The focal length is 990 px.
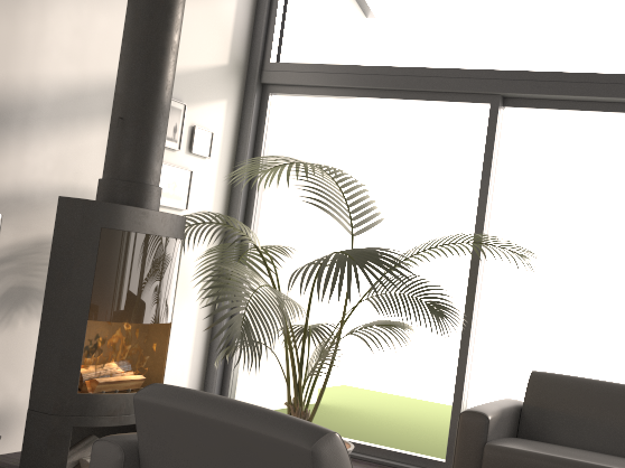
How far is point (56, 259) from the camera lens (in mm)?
4142

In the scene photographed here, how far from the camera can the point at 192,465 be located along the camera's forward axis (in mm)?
2588

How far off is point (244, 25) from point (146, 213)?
2401 millimetres

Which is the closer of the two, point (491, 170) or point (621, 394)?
point (621, 394)

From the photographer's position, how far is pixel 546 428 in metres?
4.98

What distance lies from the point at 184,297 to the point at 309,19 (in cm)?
238

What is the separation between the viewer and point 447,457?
18.8 ft

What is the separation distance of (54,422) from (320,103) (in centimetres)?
401

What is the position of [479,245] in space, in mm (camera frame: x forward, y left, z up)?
(5768, -964, -67)

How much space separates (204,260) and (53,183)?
48.9 inches

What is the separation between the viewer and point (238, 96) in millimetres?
6362

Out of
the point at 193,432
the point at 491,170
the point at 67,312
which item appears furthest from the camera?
the point at 491,170

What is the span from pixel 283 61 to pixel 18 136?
7.93 ft

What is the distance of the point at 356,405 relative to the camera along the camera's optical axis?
8.21 m

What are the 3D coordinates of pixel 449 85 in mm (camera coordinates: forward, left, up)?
(5872, -808, 876)

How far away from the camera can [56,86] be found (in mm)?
4766

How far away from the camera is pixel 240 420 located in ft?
8.02

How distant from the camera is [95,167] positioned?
5.11 metres

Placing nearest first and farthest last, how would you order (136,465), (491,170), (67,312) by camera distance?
(136,465)
(67,312)
(491,170)

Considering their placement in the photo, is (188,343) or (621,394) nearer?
(621,394)

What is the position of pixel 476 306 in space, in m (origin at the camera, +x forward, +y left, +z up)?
(5.80, -0.95, -0.42)

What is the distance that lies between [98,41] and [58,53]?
0.32m

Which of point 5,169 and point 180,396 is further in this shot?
point 5,169
